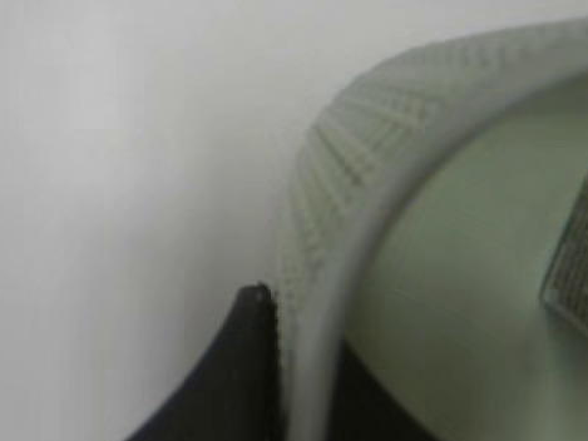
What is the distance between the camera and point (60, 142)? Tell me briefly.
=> About 25.3 cm from the camera.
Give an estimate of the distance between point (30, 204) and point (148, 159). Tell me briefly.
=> approx 5.2 cm
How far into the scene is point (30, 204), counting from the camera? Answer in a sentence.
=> The depth is 25.4 cm.
